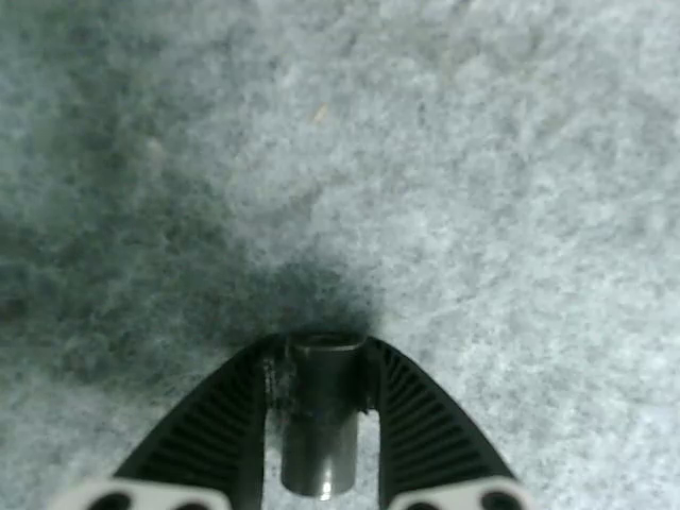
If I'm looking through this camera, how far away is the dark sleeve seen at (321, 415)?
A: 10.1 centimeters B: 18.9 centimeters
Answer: A
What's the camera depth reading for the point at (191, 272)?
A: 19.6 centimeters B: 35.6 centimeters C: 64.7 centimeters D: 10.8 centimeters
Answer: D
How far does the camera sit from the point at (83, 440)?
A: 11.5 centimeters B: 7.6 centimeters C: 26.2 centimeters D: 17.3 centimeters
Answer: A
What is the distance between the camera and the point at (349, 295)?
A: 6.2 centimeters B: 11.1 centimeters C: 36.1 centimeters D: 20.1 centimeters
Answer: B
